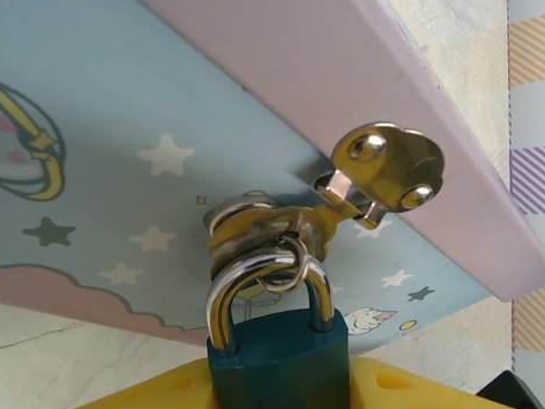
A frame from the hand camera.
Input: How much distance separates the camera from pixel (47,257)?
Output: approx. 8 centimetres
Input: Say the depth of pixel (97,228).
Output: approx. 8 centimetres
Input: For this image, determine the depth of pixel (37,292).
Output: approx. 9 centimetres
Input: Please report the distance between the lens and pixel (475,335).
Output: approx. 43 centimetres
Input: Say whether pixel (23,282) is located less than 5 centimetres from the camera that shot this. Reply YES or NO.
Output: NO
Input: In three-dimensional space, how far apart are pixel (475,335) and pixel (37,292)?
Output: approx. 43 centimetres
